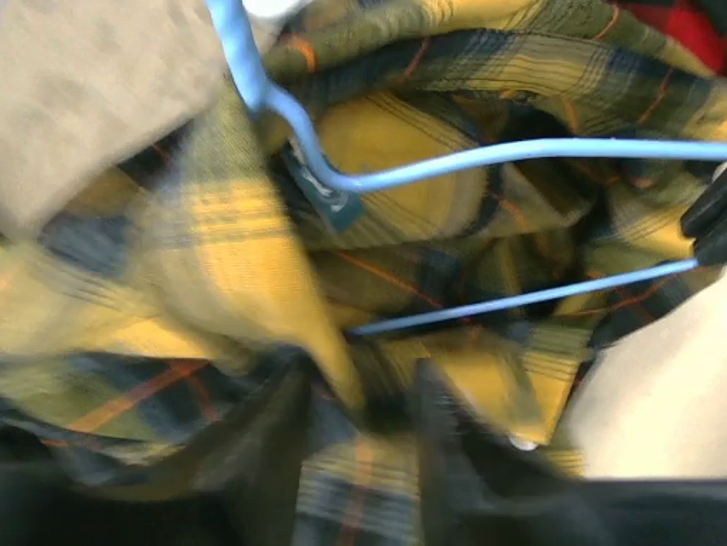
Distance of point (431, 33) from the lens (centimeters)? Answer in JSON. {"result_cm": 15.3}
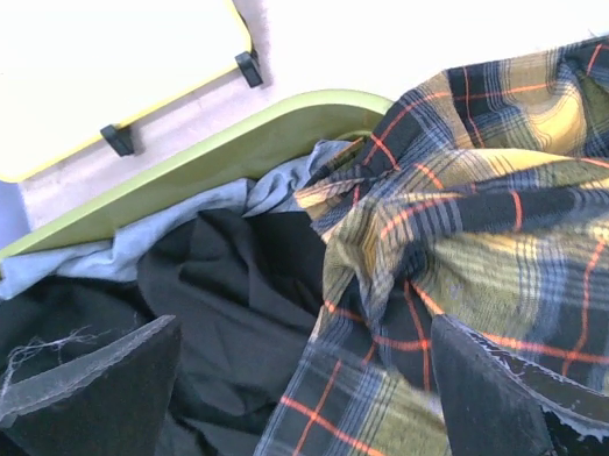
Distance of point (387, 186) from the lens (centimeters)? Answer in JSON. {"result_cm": 20.2}
